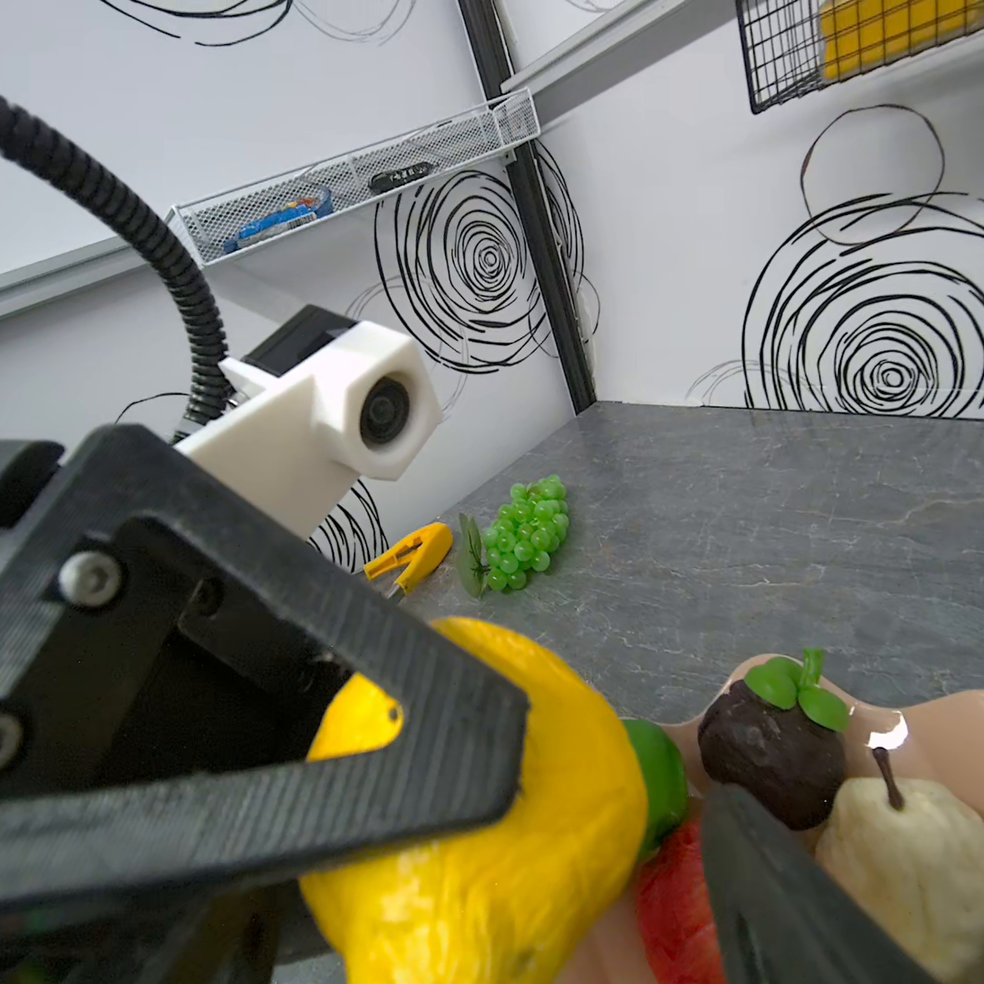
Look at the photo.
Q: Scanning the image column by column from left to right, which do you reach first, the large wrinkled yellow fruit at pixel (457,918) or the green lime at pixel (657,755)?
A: the large wrinkled yellow fruit
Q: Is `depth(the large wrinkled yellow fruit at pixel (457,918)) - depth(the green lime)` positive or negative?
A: negative
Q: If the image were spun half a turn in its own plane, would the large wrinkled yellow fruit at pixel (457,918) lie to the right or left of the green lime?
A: right
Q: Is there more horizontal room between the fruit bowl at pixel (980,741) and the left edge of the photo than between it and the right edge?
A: yes
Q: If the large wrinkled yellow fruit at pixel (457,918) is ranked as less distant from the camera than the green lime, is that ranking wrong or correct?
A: correct
